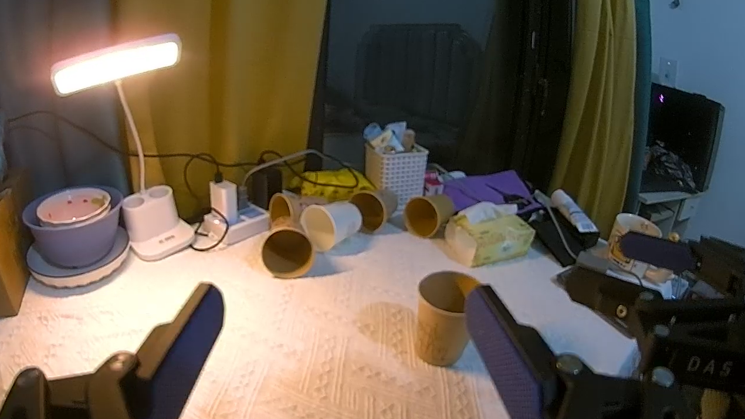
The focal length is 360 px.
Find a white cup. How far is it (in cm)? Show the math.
Position in the image: (332, 222)
Edge pixels: (322, 204), (343, 239)
Apparent span = √((343 − 322)² + (239 − 204)²) = 41 px
Actual span ≈ 6.0 cm
Depth = focal length × actual span ÷ apparent span = 360 × 6.0 ÷ 41 = 52.7 cm
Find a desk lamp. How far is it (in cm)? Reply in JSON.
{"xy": [156, 230], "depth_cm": 50.4}
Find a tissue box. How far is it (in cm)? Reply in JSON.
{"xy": [502, 238], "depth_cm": 49.7}
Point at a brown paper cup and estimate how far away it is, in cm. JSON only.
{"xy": [440, 328], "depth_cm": 30.7}
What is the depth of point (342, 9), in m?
0.718
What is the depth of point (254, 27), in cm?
50.1
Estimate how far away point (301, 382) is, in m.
0.307
